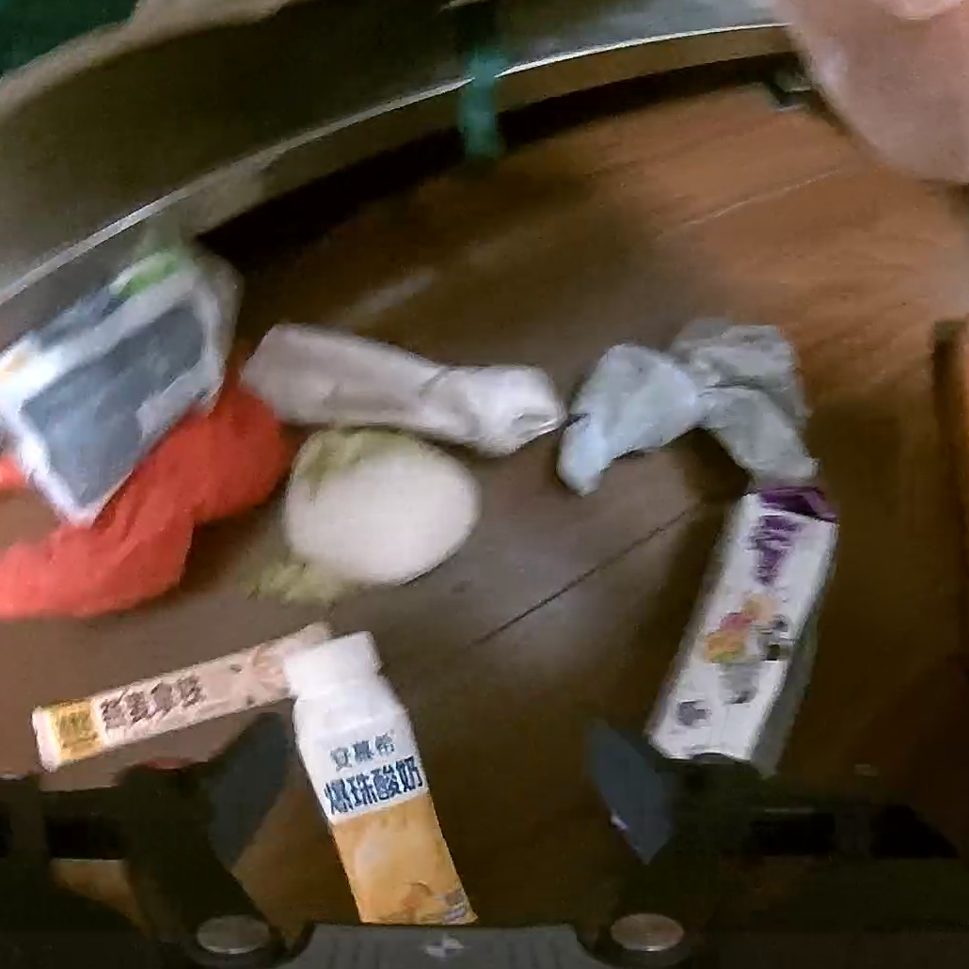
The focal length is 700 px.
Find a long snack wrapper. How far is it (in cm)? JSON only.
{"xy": [176, 699], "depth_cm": 28.9}
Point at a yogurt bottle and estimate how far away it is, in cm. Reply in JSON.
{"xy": [378, 779], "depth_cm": 26.5}
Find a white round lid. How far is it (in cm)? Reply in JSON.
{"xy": [383, 506], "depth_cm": 29.3}
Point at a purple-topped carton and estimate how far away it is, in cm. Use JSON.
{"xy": [749, 628], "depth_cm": 28.0}
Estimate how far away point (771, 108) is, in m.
0.381
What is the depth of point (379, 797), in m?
0.264
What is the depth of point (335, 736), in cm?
26.8
